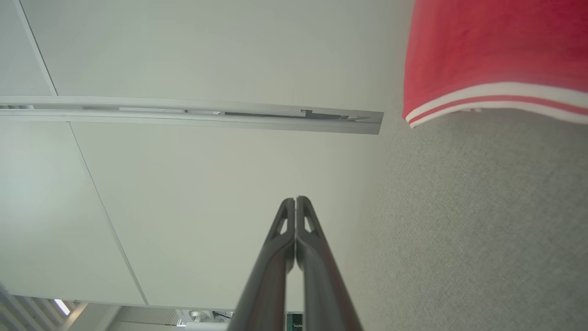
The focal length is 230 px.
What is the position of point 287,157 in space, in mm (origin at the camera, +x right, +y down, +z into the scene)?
(-21, -86, 754)

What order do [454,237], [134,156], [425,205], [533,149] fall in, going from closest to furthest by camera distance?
[533,149] < [454,237] < [425,205] < [134,156]

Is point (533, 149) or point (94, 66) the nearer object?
point (533, 149)

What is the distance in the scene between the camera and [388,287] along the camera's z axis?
1.024 ft

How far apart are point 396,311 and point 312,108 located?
0.557 metres

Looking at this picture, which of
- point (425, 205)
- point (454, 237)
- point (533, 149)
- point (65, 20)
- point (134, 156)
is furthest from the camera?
point (134, 156)

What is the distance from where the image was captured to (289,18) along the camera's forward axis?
22.32 inches

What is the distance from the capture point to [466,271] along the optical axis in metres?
0.179

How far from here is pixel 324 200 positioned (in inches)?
32.36

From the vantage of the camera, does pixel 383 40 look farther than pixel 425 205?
Yes

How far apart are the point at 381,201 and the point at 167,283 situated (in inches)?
45.17

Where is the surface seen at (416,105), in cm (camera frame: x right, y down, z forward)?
(10.1, -6.5, 18.4)

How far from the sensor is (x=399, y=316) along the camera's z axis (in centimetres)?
27.5

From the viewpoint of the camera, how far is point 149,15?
572 mm

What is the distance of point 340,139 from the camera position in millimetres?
716

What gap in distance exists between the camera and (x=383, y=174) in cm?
35.7

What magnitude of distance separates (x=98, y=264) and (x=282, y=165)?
1044mm

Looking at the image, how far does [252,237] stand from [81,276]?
963 millimetres

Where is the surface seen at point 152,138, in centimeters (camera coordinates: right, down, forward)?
(-46.6, -14.9, 74.3)

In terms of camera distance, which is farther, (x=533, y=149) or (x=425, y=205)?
(x=425, y=205)

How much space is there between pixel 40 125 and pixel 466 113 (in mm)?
1155

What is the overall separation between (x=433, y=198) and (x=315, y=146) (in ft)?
1.731

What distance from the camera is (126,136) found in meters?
0.743
